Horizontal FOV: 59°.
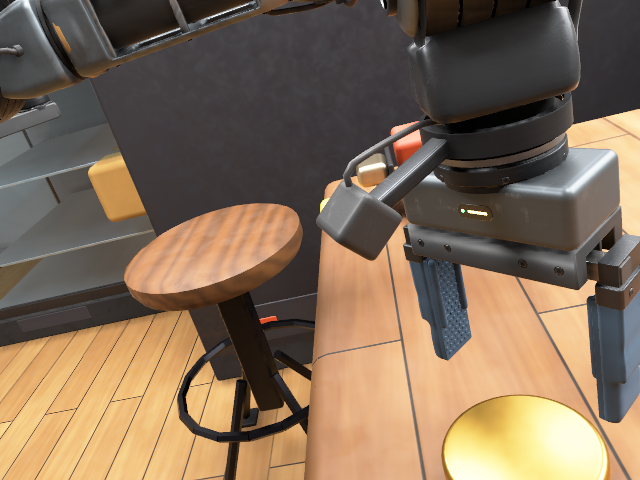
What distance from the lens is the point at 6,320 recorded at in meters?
2.59

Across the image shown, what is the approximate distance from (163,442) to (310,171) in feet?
3.14

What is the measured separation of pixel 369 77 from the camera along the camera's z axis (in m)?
1.51

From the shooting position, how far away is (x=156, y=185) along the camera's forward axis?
1.66m

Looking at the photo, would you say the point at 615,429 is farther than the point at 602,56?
No

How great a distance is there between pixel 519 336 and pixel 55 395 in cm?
212.4

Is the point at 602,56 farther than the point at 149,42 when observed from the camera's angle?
Yes

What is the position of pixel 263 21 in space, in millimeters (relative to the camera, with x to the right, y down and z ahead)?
(-144, -559, 1454)

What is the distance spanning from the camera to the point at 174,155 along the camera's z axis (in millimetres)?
1620

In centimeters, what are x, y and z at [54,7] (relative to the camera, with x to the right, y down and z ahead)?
(-25.1, -22.0, 53.8)

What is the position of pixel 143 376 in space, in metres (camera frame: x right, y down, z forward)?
(-0.661, 0.511, 2.129)

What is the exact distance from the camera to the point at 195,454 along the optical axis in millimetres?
1687

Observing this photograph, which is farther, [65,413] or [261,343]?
[65,413]

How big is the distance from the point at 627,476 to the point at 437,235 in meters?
0.19

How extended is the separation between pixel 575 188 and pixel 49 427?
2162 millimetres

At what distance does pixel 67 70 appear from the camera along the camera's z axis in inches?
22.57

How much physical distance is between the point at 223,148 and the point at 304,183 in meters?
0.25

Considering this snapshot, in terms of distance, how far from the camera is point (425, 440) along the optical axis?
1.331 ft

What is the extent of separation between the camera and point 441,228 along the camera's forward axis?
0.30 meters

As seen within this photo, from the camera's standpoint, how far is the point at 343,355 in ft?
1.70

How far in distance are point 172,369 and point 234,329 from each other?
85.4 cm

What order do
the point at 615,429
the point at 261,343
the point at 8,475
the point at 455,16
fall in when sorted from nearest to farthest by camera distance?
the point at 455,16 → the point at 615,429 → the point at 261,343 → the point at 8,475

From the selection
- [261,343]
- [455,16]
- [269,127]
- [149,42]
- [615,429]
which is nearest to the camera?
[455,16]
